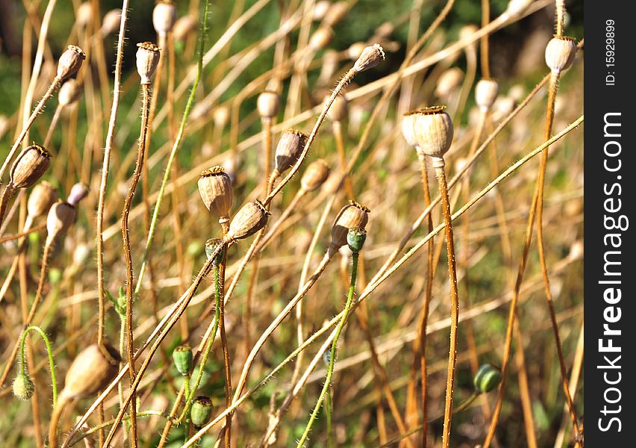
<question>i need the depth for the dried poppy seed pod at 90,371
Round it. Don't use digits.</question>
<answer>twenty-six centimetres</answer>
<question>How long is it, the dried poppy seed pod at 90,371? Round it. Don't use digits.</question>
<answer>two centimetres</answer>
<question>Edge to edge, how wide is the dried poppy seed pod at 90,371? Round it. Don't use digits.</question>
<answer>one centimetre</answer>
